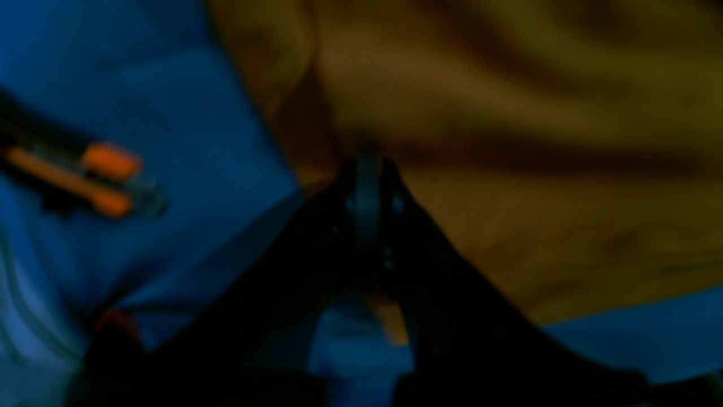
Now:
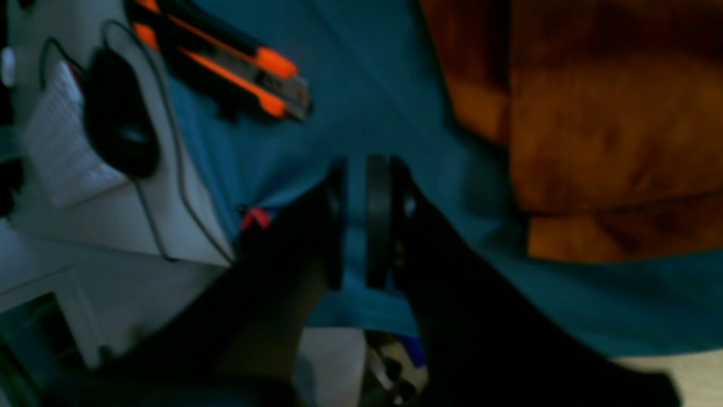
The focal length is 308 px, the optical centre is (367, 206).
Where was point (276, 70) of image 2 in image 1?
[114, 166]
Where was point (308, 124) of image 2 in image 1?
[162, 220]
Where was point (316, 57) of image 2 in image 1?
[160, 155]
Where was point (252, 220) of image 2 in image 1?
[106, 322]
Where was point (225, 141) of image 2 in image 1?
[58, 236]
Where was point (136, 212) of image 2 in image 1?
out of view
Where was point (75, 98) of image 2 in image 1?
out of view
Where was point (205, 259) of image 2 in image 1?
[52, 367]
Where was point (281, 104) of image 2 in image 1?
[124, 203]
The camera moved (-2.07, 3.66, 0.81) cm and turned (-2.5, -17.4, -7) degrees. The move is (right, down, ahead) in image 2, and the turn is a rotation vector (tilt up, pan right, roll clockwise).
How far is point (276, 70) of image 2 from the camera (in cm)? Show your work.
Same point in image 1: (114, 166)
Lens distortion: small
Corrected for the turn = (114, 166) rotated by (2.5, 17.4, 7) degrees = (247, 139)
Parallax in y = 139 − 70 = 69 px
Pixels from centre = 139 − 206 = -67 px
Depth = (focal length × move down − pixels from centre × move ahead) ÷ parallax = (308 × 3.66 − (-67) × 0.81) ÷ 69 = (1127.28 − (-54.27)) ÷ 69 = 1181.55 ÷ 69 = 17.1 cm
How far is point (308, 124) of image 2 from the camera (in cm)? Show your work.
Same point in image 1: (162, 220)
Lens distortion: small
Corrected for the turn = (162, 220) rotated by (2.5, 17.4, 7) degrees = (278, 189)
Parallax in y = 189 − 124 = 65 px
Pixels from centre = 189 − 206 = -17 px
Depth = (focal length × move down − pixels from centre × move ahead) ÷ parallax = (308 × 3.66 − (-17) × 0.81) ÷ 65 = (1127.28 − (-13.77)) ÷ 65 = 1141.05 ÷ 65 = 17.6 cm
